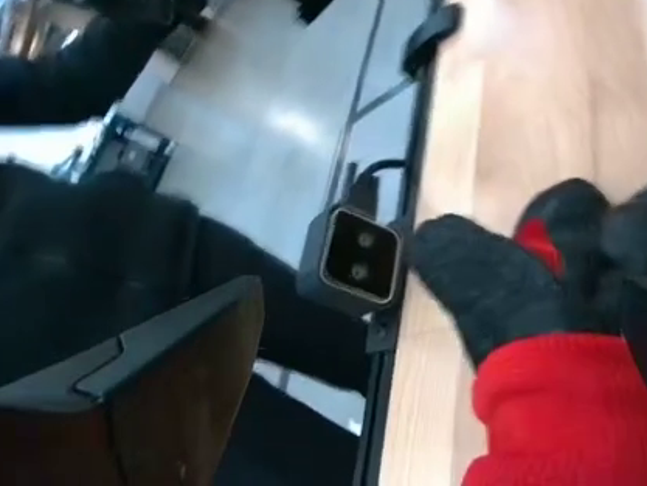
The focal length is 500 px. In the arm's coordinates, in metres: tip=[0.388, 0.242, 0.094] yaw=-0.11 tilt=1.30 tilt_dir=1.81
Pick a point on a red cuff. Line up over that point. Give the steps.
Red cuff: at (579, 432)
Where the gripper would land: (542, 349)
Gap right in the picture ≈ 0.002 m
Gap up in the picture ≈ -0.020 m
Picture right, in the arm's axes = (cos(yaw), sin(yaw)) = (cos(-0.11), sin(-0.11)) = (0.994, -0.110)
Picture up, in the arm's axes = (-sin(yaw), cos(yaw)) = (0.110, 0.994)
Move = gap right * picture right + gap up * picture up = 0.002 * (0.994, -0.110) + (-0.020) * (0.110, 0.994) = (0.000, -0.020) m
New position = tip + move = (0.388, 0.242) + (0.000, -0.020) = (0.388, 0.222) m
Distance to move = sqrt(0.000^2 + (-0.020)^2) = 0.02000 m
Lined up before the move (within 0.02 m)? 0.02000 >= 0.02, so no
